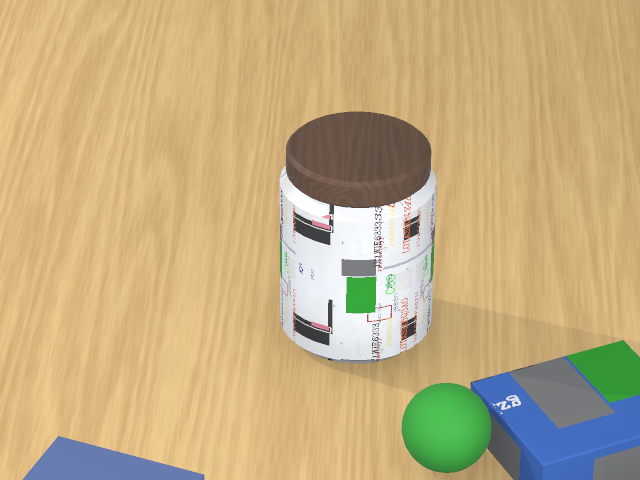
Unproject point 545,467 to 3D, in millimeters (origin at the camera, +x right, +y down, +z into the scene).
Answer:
(104, 105, 1175)

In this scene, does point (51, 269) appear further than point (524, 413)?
Yes

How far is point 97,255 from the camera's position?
1.371m

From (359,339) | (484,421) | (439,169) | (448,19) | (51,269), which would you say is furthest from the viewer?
(448,19)

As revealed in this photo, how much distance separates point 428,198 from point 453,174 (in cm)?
19.2

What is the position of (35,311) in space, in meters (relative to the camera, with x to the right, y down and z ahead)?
(-0.148, 0.037, 1.326)

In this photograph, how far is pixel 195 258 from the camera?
1.369 meters

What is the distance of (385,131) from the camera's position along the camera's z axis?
126.9 cm

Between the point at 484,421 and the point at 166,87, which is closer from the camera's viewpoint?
the point at 484,421

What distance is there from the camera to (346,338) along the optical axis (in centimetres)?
127.3

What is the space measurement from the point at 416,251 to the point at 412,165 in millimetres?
46

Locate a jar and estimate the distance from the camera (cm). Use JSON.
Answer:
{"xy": [357, 237], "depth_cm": 123.9}

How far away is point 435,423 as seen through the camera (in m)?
1.188

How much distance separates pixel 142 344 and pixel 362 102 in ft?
0.905

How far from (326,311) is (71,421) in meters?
0.138

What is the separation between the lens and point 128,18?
1.599m

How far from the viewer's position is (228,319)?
132.0 cm

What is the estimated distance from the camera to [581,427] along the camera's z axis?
1197 mm
